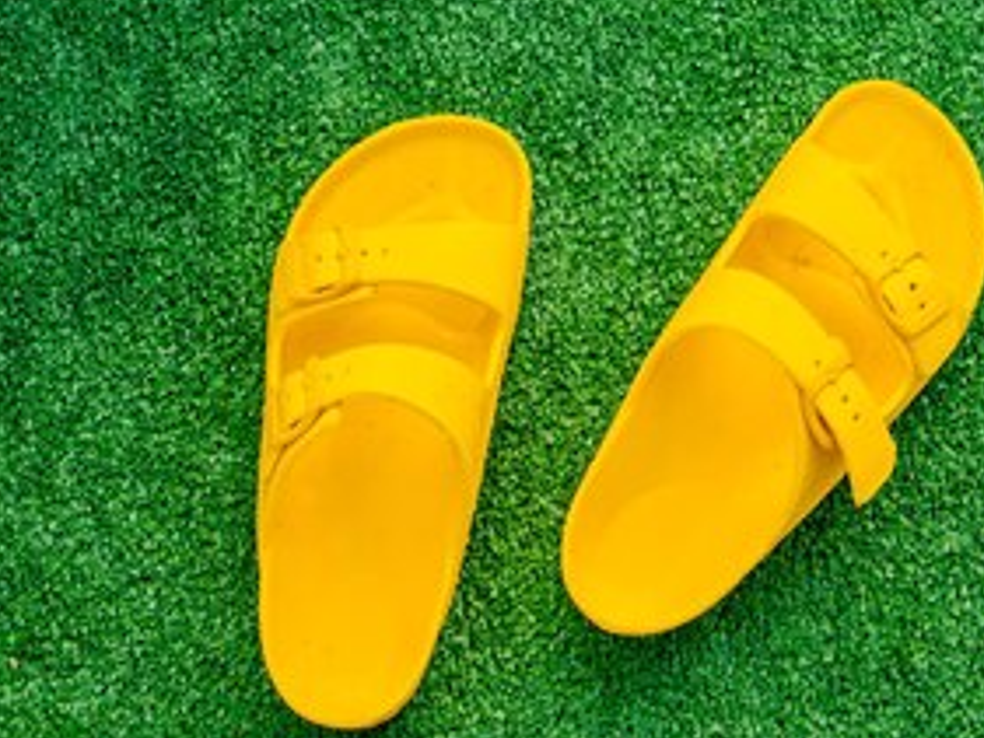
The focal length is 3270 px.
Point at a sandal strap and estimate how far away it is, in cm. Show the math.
Location: (807, 369)
Edge pixels: (716, 271), (891, 470)
Size in pixels = √((891 − 716)² + (470 − 271)²) = 265 px
Physical size ≈ 11.1 cm
Distance from the camera = focal length × physical size ÷ size in pixels = 3270 × 11.1 ÷ 265 = 137.0 cm
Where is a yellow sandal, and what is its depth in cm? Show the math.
Location: (379, 403)
Edge pixels: (323, 718), (435, 117)
Size in pixels = √((435 − 323)² + (718 − 117)²) = 611 px
Physical size ≈ 25.7 cm
Distance from the camera = focal length × physical size ÷ size in pixels = 3270 × 25.7 ÷ 611 = 137.5 cm
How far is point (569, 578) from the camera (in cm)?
136.9
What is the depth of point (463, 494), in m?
1.367
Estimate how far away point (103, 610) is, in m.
1.385
